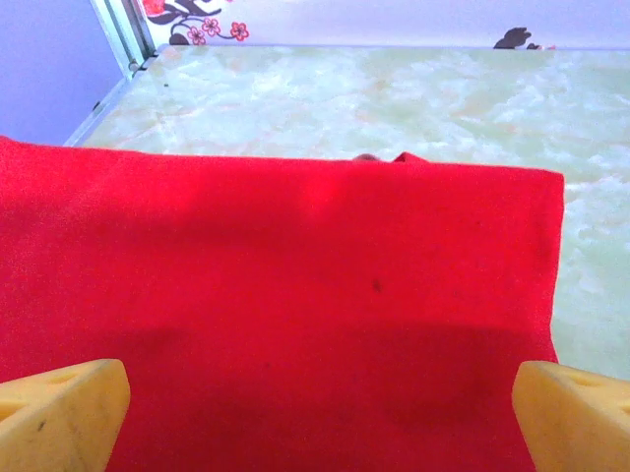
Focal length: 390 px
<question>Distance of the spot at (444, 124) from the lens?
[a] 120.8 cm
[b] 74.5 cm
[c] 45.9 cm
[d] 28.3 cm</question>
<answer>[d]</answer>
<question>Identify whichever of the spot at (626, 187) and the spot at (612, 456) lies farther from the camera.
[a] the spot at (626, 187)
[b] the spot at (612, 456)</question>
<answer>[a]</answer>
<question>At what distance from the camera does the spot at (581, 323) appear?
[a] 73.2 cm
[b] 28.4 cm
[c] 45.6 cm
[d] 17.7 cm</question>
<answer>[d]</answer>
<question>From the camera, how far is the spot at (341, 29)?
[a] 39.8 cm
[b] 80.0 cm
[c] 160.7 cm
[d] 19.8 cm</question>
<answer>[a]</answer>
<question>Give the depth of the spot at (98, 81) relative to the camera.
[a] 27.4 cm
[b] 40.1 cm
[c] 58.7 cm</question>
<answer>[b]</answer>
